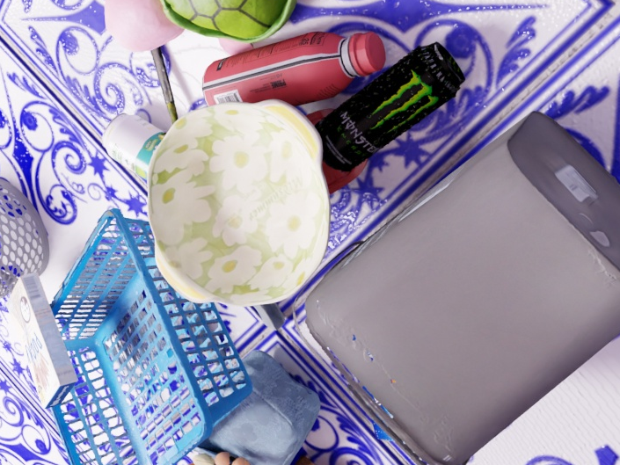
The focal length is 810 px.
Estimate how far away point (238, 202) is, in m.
0.720
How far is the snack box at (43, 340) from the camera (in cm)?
99.6
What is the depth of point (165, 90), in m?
0.839
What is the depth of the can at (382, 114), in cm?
70.0
